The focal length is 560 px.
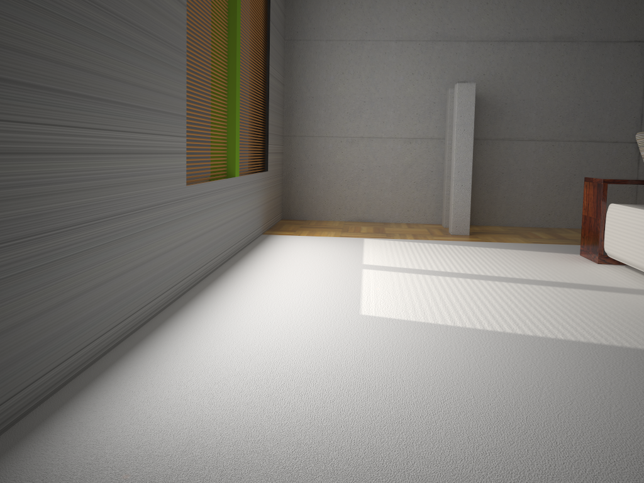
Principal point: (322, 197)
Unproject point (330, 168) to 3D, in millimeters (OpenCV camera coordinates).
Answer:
(110, -365, 7197)

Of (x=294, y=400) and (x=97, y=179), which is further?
(x=97, y=179)

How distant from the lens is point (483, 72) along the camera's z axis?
695 centimetres

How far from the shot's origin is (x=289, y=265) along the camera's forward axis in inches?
172

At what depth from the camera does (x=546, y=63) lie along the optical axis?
688 centimetres

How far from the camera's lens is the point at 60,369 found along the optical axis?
6.68 ft

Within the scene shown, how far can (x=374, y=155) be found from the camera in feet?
23.4

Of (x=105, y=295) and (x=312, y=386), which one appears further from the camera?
(x=105, y=295)

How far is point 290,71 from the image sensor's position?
714 cm

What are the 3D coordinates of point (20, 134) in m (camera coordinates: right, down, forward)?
(-0.96, -0.20, 1.76)

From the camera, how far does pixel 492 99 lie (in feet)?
22.8

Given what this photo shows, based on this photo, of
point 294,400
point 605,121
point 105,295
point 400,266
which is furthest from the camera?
point 605,121

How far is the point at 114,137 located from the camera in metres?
2.42

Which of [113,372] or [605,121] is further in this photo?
[605,121]

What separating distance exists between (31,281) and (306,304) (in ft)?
5.54

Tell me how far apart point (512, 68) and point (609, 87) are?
1199mm

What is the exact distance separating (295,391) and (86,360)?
0.86 m

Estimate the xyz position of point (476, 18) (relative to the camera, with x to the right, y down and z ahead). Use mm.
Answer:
(1917, -2216, 6904)

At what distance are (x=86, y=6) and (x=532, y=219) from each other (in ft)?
20.2

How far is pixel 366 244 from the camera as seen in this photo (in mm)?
5440

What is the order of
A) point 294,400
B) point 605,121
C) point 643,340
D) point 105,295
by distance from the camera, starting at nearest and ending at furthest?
point 294,400 → point 105,295 → point 643,340 → point 605,121

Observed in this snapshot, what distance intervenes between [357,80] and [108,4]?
16.4 ft

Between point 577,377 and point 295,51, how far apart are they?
5673mm
